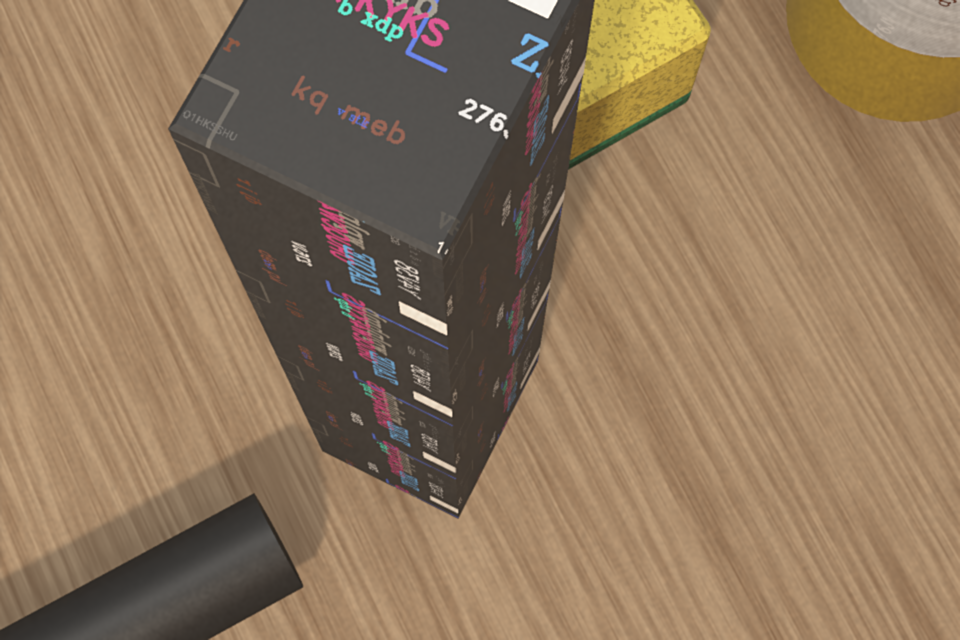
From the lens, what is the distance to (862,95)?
1.361 feet

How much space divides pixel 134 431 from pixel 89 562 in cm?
3.3

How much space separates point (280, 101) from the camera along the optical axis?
0.650ft

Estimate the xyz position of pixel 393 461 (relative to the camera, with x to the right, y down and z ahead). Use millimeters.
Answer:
(-19, 31, 359)

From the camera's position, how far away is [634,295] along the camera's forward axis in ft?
1.347

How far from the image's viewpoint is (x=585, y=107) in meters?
0.382

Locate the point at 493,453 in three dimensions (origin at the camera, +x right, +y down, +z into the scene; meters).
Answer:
(0.003, 0.032, 0.400)

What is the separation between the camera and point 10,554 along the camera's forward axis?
0.393 m

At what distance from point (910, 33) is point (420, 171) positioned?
8.47 inches

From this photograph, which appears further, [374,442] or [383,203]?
[374,442]

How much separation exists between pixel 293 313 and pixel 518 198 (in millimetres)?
49

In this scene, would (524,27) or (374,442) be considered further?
(374,442)

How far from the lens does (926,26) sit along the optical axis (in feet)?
1.220

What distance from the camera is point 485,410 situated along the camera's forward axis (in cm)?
33.3

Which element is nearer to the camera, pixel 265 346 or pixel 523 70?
pixel 523 70

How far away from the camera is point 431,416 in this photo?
289 millimetres

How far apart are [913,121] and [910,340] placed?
0.058 metres
